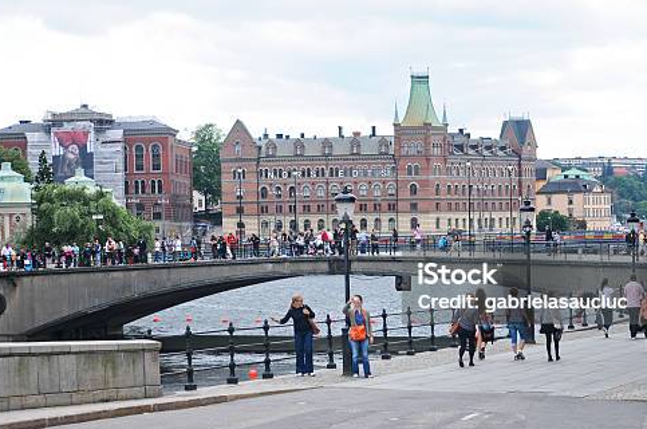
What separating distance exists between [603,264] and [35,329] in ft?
88.7

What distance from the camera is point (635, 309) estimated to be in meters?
45.5

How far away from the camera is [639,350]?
39930 mm

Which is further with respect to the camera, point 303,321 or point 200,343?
point 200,343

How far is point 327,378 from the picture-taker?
32828mm

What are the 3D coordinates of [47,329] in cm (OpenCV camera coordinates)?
(-1312, 544, 7424)

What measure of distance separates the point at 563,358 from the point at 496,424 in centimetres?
1594

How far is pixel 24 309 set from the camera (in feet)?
239

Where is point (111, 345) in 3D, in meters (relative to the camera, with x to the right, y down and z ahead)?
(-3.50, 2.16, 25.82)

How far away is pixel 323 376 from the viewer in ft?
111

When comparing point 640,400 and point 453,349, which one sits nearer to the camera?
point 640,400

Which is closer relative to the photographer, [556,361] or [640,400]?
[640,400]

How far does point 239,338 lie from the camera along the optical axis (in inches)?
3149

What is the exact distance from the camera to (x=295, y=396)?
2827 centimetres

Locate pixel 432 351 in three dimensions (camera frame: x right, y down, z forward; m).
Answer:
(2.89, 3.66, 41.60)

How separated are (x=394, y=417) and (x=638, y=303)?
23.8 m

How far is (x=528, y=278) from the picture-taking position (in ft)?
171

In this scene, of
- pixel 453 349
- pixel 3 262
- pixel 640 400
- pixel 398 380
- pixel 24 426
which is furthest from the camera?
pixel 3 262

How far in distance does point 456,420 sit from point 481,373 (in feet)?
35.2

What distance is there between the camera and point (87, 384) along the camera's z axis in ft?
83.0

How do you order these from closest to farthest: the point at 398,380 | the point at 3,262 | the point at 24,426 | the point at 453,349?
the point at 24,426
the point at 398,380
the point at 453,349
the point at 3,262

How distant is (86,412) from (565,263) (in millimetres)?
57370

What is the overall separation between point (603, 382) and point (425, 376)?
14.1ft
